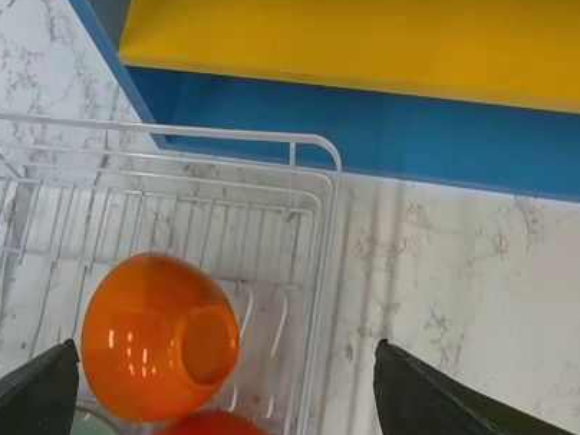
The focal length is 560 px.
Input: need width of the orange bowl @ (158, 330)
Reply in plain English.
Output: Side to side, the width of the orange bowl @ (158, 330) is about 9.9 centimeters.
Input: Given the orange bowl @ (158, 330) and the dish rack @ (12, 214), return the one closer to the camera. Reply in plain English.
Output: Measured from the camera, the closer of the orange bowl @ (158, 330) and the dish rack @ (12, 214) is the orange bowl.
